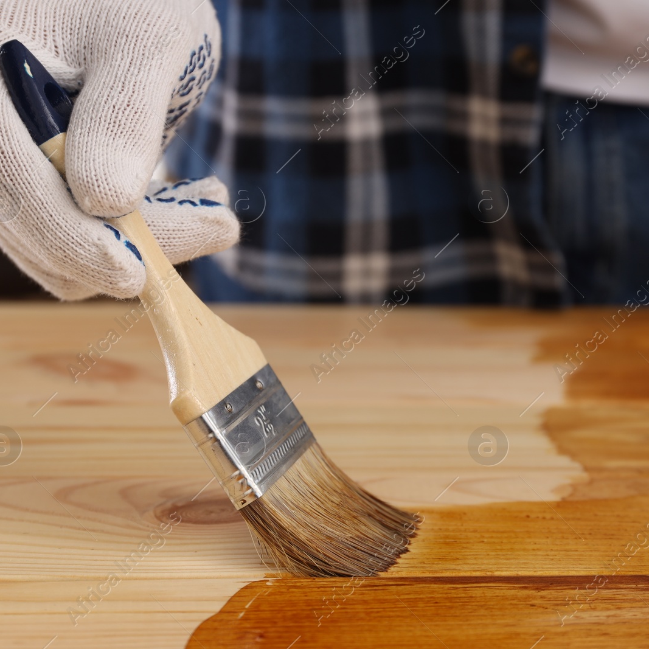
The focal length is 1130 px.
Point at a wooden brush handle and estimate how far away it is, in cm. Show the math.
Position in the image: (183, 323)
Endpoints: (63, 133), (227, 393)
Size in the image = sqrt((227 - 63)**2 + (393 - 133)**2) = 307 px
Real size ~ 9.5 cm
Depth = focal length * real size / size in the image = 1130 * 9.5 / 307 = 35.0 cm
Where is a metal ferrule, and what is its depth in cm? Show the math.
Position in the image: (251, 437)
Endpoints: (225, 492), (278, 379)
Size in the image = sqrt((278 - 225)**2 + (492 - 379)**2) = 125 px
Real size ~ 3.8 cm
Depth = focal length * real size / size in the image = 1130 * 3.8 / 125 = 34.4 cm
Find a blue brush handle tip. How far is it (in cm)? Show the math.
Position in the image: (34, 92)
Endpoints: (6, 43), (58, 134)
Size in the image = sqrt((58 - 6)**2 + (134 - 43)**2) = 105 px
Real size ~ 3.1 cm
Depth = focal length * real size / size in the image = 1130 * 3.1 / 105 = 33.4 cm
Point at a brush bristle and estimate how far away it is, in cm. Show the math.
Position in the image: (328, 524)
Endpoints: (252, 502), (408, 543)
Size in the image = sqrt((408 - 252)**2 + (543 - 502)**2) = 161 px
Real size ~ 5.0 cm
Depth = focal length * real size / size in the image = 1130 * 5.0 / 161 = 35.1 cm
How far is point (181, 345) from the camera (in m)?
0.346
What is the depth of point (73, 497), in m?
0.375
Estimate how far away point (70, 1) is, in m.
0.374
